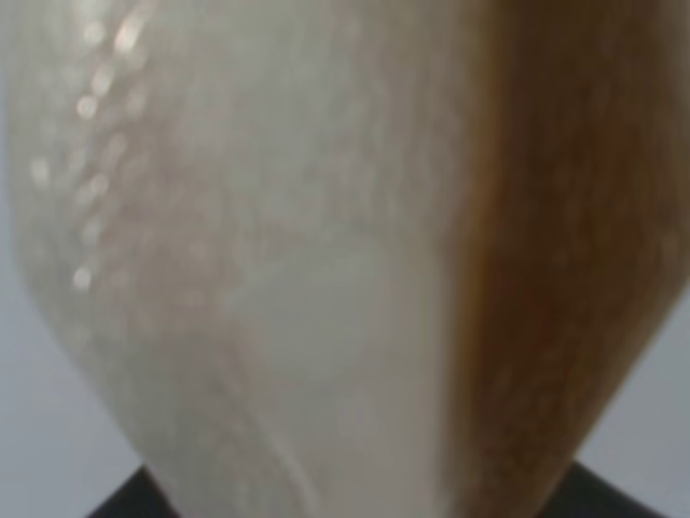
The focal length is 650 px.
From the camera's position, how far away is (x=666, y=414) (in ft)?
0.746
